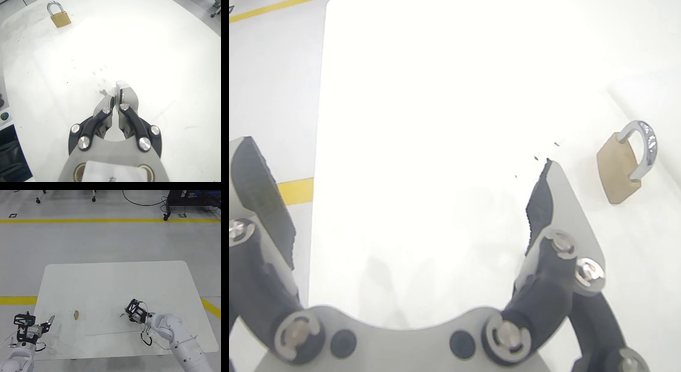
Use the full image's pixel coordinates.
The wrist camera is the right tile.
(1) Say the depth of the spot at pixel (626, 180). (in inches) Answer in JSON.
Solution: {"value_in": 8.6}
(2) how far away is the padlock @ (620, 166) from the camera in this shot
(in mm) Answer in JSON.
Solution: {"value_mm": 221}
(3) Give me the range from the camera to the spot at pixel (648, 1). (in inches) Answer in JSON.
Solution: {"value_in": 13.4}
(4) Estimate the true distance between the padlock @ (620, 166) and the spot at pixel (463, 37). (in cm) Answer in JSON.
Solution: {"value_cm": 23.0}
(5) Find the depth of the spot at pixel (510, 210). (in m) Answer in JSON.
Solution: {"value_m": 0.244}
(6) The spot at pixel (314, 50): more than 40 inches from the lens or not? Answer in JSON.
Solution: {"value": true}
